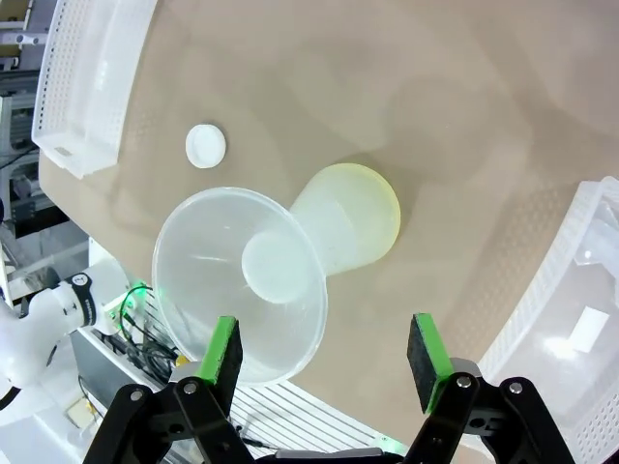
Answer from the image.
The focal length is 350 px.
Query: Determine the distance from pixel (291,177) to the funnel at (242,280).
Result: 0.18 m
Query: Assess if pixel (291,177) is at a larger distance from the camera than pixel (62,375).
Result: no
Query: Between pixel (347,154) and pixel (510,278), what's the distance?
Result: 0.21 m
Query: Who's farther from the camera here, pixel (261,441) or the funnel at (242,280)?
Result: pixel (261,441)
Query: Find the depth of pixel (510,278).
Result: 0.31 m
Query: Compute the norm of the vector from pixel (171,51) to pixel (320,55).
Result: 0.21 m
Query: Hey, which is nearer the camera, pixel (171,51) or pixel (320,55)?
Result: pixel (320,55)
Query: Distance between pixel (261,441) and pixel (62,375) please
Result: 2.14 m
